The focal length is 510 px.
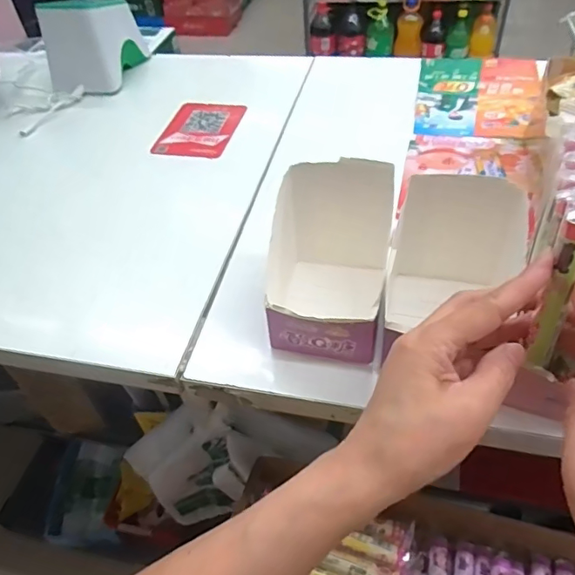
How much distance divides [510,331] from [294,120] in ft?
1.43

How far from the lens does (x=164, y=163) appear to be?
0.62 metres

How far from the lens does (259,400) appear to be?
0.39 m

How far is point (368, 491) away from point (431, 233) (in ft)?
0.77

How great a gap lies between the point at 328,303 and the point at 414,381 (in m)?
0.20

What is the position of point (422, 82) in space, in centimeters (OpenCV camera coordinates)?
(18.0, -27.1, 69.1)

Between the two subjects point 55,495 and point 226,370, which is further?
point 55,495

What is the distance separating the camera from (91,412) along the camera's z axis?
2.397ft

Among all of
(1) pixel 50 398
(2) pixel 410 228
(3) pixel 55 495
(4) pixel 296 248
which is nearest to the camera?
(2) pixel 410 228

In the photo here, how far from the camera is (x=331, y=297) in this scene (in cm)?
45.5

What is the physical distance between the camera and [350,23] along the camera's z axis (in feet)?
6.79

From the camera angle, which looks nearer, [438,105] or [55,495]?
[438,105]

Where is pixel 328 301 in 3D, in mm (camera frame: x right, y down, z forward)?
(37, 13, 452)

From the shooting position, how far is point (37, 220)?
22.73 inches

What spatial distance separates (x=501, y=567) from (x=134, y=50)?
812 mm

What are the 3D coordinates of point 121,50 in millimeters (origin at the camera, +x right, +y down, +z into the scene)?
(-237, -338, 742)

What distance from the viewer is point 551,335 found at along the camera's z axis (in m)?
0.30

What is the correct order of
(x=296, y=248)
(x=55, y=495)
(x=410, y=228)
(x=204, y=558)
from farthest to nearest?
1. (x=55, y=495)
2. (x=296, y=248)
3. (x=410, y=228)
4. (x=204, y=558)

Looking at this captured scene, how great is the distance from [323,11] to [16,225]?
186.3cm

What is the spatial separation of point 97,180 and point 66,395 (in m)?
0.30

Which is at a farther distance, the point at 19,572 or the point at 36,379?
the point at 19,572

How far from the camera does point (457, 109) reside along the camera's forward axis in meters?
0.64

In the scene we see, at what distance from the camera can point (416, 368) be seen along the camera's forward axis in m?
0.26
